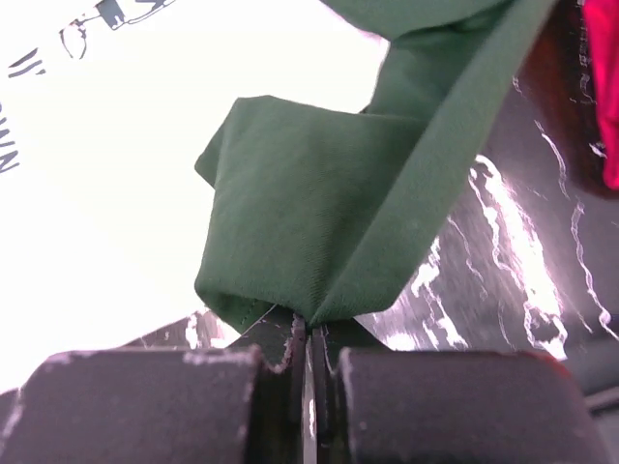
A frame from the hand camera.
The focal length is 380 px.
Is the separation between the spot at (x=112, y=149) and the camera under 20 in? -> Yes.
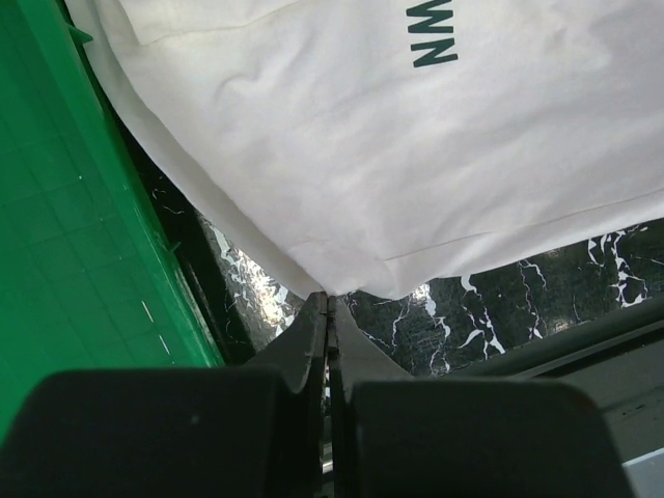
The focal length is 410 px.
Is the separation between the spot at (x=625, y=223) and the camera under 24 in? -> Yes.
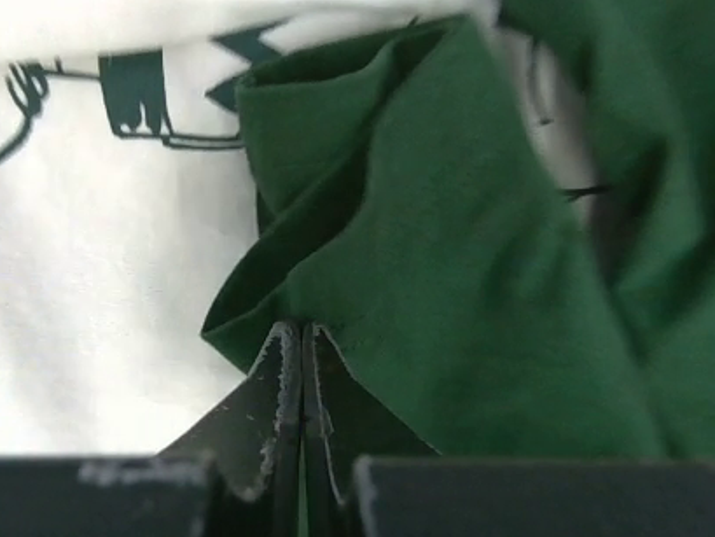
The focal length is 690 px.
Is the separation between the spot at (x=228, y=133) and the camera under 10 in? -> Yes.
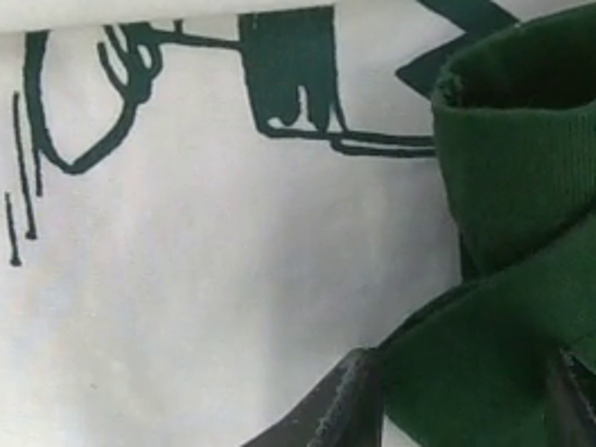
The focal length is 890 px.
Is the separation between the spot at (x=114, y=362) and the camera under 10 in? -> Yes.
